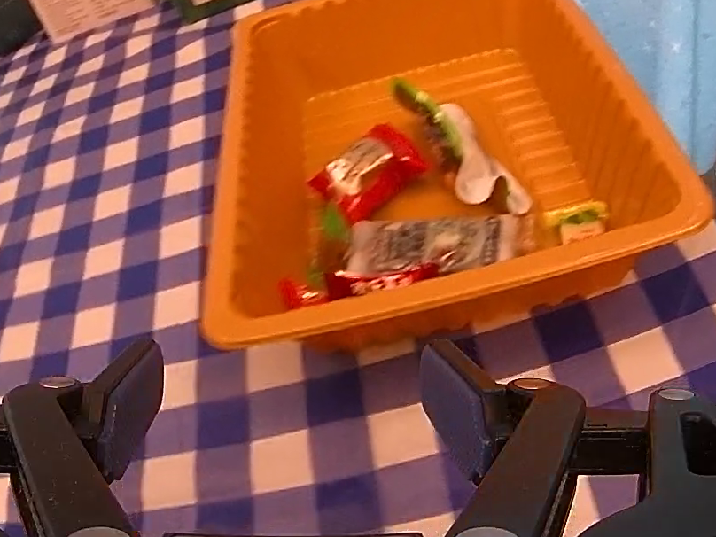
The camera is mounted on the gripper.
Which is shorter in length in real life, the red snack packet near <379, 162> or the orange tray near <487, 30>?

The red snack packet.

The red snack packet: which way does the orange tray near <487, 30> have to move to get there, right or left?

Left.

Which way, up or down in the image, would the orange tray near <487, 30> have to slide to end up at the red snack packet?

Down.

